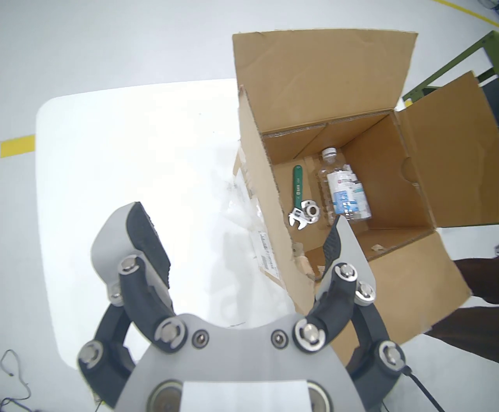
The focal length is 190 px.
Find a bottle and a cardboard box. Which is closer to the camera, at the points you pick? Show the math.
Bottle: pixel (335, 176), depth ≈ 40.7 cm
Cardboard box: pixel (314, 90), depth ≈ 26.6 cm
Depths: 26.6 < 40.7
Answer: cardboard box
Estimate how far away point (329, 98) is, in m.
0.280
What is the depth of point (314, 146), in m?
0.409
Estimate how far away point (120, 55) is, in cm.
105.6
